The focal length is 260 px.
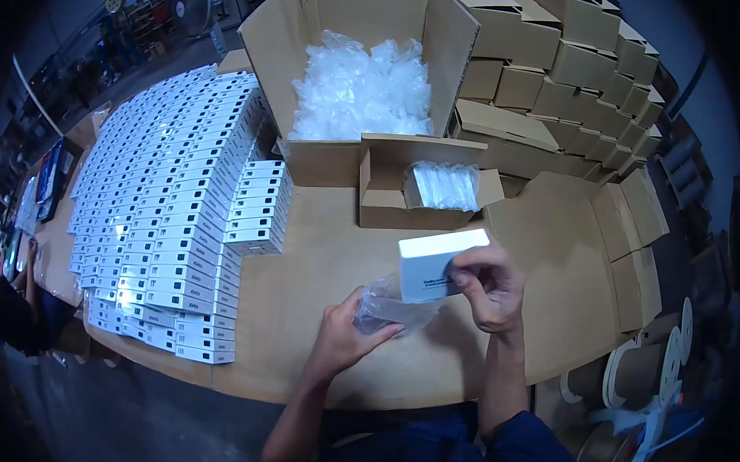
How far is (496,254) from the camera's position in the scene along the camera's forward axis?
20.7cm

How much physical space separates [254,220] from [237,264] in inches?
4.36

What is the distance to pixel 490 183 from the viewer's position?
17.13 inches

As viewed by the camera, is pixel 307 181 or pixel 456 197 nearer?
pixel 456 197

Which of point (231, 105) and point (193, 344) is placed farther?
point (231, 105)

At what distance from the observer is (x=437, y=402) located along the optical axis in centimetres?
38.4

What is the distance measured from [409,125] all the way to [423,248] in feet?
1.17

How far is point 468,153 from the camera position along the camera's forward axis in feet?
1.38

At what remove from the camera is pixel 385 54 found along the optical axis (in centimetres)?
45.2

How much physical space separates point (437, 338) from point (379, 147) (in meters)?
0.38

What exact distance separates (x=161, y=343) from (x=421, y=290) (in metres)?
0.45

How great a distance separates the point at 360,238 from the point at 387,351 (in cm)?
22.7

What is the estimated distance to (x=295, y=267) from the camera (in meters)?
0.48

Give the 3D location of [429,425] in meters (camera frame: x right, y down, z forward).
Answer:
(0.119, 0.374, 0.376)

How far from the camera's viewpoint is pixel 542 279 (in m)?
0.48

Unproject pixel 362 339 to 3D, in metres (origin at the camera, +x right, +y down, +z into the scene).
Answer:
(-0.009, 0.142, 0.311)

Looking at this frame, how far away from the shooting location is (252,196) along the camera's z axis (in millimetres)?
442

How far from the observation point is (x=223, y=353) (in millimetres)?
351

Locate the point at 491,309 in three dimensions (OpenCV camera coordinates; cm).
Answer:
(12.5, 8.0, 23.2)

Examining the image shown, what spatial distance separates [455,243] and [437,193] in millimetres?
237
